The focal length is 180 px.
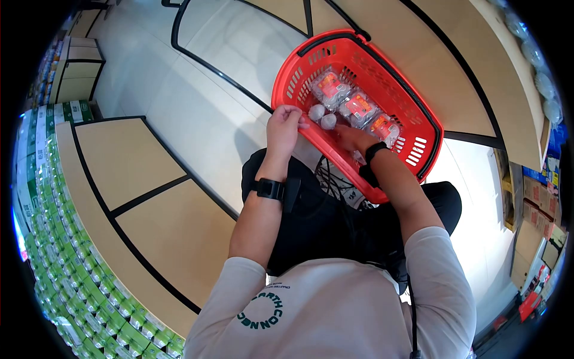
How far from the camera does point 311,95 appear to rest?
67.3cm

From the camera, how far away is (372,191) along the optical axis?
469 mm

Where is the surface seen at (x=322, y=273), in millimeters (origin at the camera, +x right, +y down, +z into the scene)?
(55, 164, 312)

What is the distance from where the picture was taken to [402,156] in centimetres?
54.4

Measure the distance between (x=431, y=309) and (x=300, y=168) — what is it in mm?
422

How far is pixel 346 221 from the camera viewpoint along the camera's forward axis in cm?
38.9

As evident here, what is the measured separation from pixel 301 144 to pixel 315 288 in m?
0.625

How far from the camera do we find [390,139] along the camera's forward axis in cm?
56.5

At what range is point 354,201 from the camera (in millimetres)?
818

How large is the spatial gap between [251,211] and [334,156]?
0.245m

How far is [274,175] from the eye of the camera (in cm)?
35.8

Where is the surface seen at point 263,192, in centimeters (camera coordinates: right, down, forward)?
(-5.7, 1.3, 35.1)

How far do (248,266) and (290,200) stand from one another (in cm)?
15.8

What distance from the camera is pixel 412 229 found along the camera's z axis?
27.2 cm

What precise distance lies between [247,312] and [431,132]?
60.5 cm

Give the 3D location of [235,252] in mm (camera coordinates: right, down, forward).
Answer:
(-119, 139, 352)

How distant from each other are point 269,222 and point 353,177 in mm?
247

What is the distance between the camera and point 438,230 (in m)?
0.231
